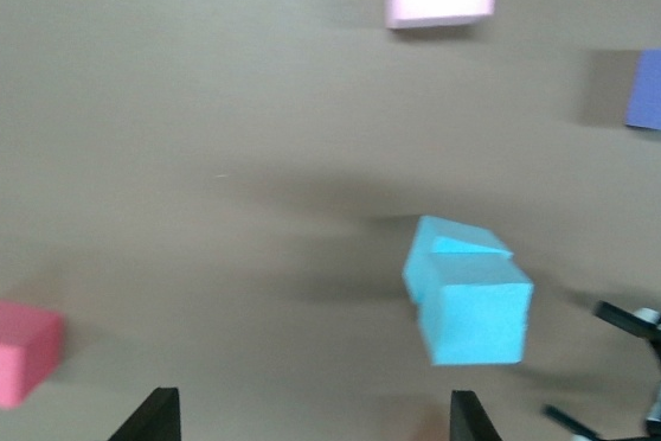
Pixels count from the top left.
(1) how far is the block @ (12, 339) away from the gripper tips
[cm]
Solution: The block @ (12, 339) is 33.9 cm away.
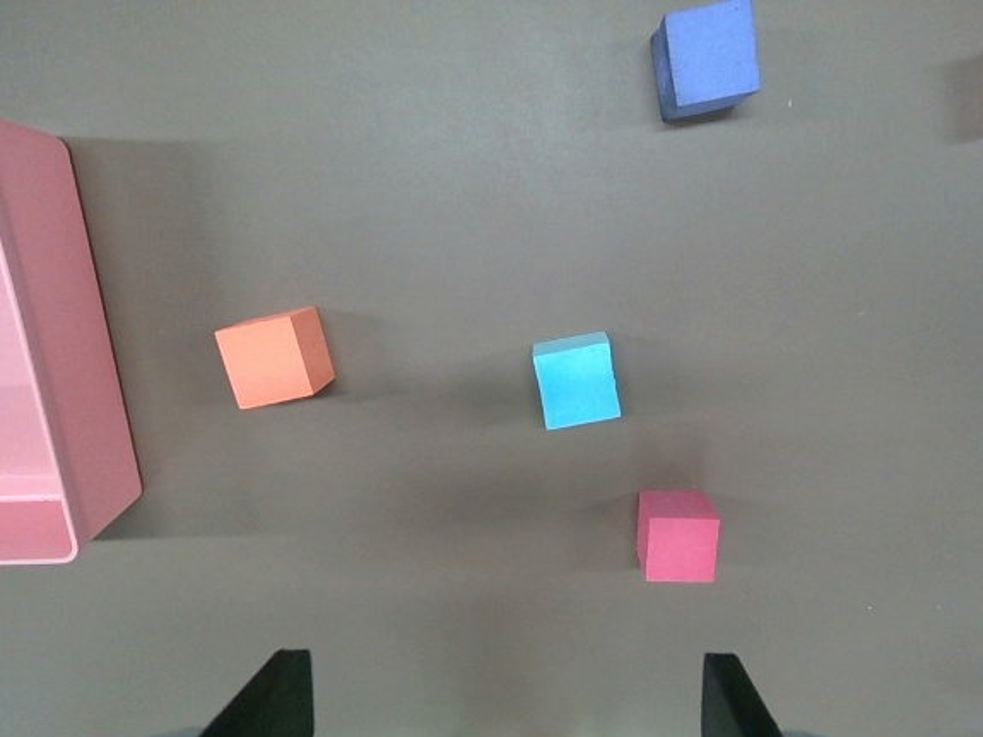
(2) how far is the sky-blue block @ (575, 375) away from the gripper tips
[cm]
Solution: The sky-blue block @ (575, 375) is 35.3 cm away.
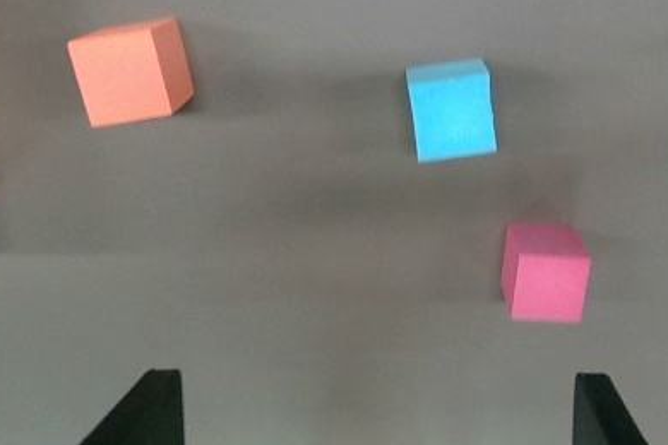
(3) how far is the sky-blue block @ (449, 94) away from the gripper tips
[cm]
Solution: The sky-blue block @ (449, 94) is 32.9 cm away.
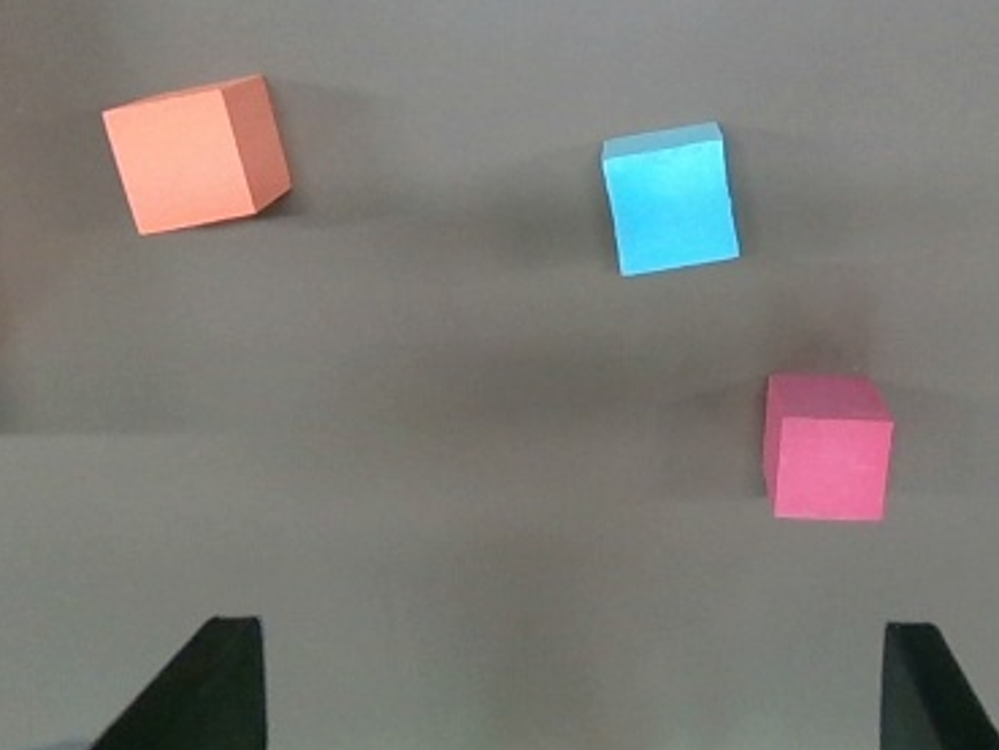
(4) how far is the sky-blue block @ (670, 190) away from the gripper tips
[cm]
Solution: The sky-blue block @ (670, 190) is 35.4 cm away.
